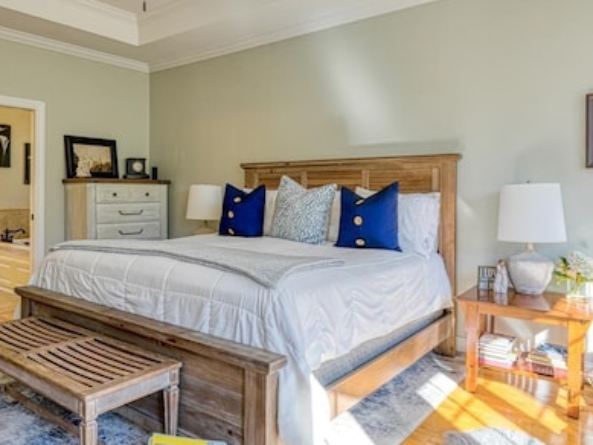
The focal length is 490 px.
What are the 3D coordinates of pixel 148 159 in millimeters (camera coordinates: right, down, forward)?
(-1692, -724, 5467)

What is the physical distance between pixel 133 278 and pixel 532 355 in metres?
2.26

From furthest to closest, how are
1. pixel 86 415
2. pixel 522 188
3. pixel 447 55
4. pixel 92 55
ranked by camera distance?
pixel 92 55, pixel 447 55, pixel 522 188, pixel 86 415

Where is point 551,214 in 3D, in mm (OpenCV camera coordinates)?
(1381, -51, 2801)

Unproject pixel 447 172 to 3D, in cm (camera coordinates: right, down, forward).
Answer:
(102, -34, 344)

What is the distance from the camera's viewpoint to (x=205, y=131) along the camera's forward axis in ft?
16.2

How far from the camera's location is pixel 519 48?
322 cm

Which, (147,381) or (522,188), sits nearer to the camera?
(147,381)

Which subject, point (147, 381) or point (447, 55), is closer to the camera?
point (147, 381)

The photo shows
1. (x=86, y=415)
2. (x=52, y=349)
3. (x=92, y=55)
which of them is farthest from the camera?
(x=92, y=55)

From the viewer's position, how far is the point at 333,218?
353cm

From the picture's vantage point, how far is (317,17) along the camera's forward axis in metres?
3.93

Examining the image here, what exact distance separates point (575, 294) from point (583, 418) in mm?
659

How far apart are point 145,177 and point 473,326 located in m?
3.68

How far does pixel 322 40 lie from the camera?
4.07 meters

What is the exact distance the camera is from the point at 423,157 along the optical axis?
3525 mm

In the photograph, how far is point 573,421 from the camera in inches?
100

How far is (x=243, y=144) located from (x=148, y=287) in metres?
2.63

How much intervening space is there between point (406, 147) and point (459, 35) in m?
0.84

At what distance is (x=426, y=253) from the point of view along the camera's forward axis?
3.24 meters

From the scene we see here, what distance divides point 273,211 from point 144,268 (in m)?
1.59

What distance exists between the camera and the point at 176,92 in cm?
516

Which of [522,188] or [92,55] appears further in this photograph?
[92,55]
